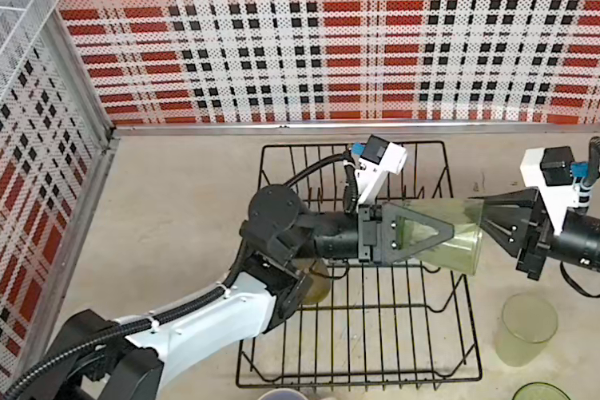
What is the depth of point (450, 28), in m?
1.113
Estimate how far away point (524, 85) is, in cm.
122.5
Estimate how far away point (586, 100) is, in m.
1.237
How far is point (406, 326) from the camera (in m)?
0.926
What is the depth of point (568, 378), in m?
0.897
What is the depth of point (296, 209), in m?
0.604
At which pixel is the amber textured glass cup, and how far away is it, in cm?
(317, 290), 94.1 cm
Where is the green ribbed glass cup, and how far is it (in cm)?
(468, 216), 68.2 cm
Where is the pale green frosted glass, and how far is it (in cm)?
(519, 339), 82.9 cm
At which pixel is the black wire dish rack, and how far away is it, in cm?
(410, 322), 92.9 cm
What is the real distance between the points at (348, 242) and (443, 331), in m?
0.365
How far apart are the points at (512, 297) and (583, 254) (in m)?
0.253
